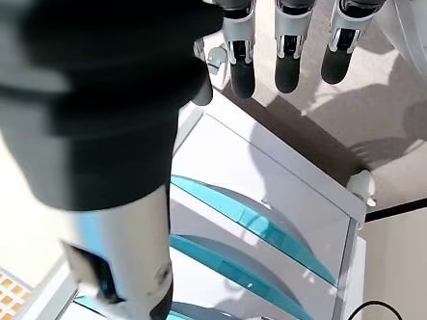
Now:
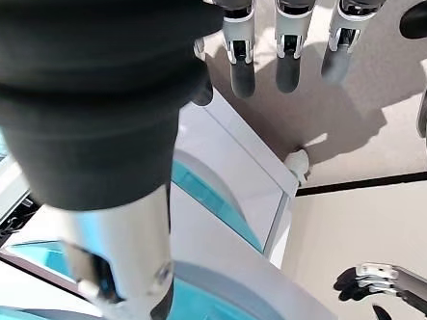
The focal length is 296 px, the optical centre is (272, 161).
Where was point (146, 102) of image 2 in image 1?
on the gripper
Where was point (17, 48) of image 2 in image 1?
on the gripper
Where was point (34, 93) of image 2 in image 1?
on the gripper
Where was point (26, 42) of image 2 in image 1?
on the gripper
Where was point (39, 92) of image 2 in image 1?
on the gripper
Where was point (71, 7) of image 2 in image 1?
on the gripper
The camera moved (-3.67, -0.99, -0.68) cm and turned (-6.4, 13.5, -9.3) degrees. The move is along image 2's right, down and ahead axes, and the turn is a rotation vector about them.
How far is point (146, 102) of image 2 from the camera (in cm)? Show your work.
In image 1: it moves with the camera, so can't triangulate
Estimated depth ≈ 5.2 cm
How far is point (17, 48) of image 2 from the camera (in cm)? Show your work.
In image 1: it moves with the camera, so can't triangulate
Estimated depth ≈ 4.1 cm
